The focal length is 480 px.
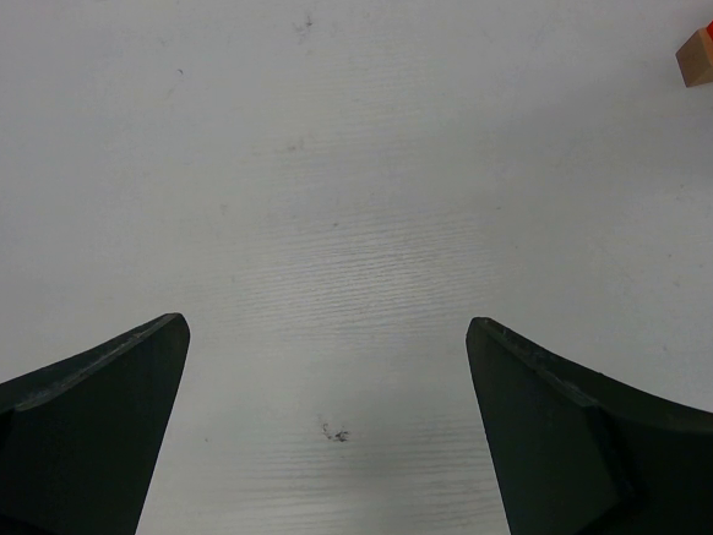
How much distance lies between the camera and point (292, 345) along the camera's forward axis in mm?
297

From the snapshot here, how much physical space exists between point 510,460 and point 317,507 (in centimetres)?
20.2

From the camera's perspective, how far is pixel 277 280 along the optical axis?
11.96 inches

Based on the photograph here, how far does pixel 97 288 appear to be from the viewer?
1.028 ft

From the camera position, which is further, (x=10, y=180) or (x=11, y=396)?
(x=10, y=180)

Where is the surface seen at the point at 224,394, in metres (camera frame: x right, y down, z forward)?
(-0.082, 0.080, 0.296)

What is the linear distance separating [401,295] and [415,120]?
0.115 m

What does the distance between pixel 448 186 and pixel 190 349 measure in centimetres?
19.4

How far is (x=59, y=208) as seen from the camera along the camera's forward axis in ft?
1.065

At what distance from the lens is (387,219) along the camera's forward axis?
0.997 ft

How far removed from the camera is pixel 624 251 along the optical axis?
0.289m

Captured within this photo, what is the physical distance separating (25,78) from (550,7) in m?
0.374

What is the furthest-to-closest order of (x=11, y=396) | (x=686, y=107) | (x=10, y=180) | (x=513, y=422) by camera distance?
1. (x=10, y=180)
2. (x=686, y=107)
3. (x=513, y=422)
4. (x=11, y=396)

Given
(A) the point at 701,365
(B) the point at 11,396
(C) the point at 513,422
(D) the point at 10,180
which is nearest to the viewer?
(B) the point at 11,396

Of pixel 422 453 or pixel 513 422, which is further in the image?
pixel 422 453

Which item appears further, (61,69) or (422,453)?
(61,69)

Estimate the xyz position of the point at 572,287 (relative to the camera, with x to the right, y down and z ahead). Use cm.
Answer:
(12.9, 1.2, 28.8)

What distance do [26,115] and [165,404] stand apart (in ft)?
1.033

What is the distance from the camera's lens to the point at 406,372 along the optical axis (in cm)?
28.9

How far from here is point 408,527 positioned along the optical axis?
0.276m

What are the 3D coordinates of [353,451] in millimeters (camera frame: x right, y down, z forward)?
(-2, 110, 284)

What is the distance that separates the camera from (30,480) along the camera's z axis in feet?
0.246

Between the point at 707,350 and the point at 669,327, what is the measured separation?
0.93 inches
